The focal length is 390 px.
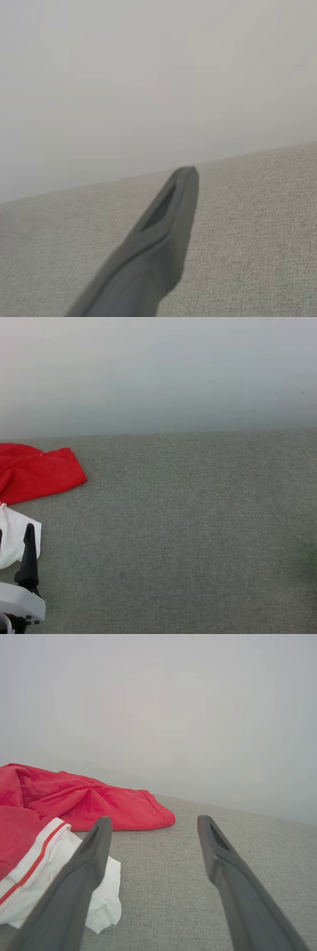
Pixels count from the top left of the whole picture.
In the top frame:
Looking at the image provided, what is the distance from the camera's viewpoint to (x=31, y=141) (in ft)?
2.34

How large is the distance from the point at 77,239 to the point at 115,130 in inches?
11.01

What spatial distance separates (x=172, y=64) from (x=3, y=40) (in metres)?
0.25

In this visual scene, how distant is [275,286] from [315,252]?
0.04 meters

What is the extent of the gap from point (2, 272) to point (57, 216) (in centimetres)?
7.3

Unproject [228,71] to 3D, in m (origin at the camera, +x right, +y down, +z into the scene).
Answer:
(0.095, -0.120, 0.536)

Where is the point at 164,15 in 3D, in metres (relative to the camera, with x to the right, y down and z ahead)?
(0.005, -0.190, 0.518)

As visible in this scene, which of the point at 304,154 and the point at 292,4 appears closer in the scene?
the point at 304,154

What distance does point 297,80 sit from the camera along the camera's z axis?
0.51 meters

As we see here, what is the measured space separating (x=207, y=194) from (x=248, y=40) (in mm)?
246

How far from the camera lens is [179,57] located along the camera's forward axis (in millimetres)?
547

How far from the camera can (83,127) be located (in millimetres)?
667

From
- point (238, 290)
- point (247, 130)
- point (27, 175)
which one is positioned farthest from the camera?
point (27, 175)

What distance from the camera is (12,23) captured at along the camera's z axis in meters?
0.59

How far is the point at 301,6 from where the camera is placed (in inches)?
17.82

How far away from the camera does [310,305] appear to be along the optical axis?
0.740ft

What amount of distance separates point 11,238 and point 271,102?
0.35 meters

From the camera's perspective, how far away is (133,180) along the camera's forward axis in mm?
462

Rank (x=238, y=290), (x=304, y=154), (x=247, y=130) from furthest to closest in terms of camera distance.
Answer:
1. (x=247, y=130)
2. (x=304, y=154)
3. (x=238, y=290)

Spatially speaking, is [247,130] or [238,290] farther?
[247,130]

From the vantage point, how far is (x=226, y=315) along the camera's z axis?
0.817 ft

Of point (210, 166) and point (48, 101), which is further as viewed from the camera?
point (48, 101)

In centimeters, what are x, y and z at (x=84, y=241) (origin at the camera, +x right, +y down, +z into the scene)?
(-6.2, 7.3, 38.9)
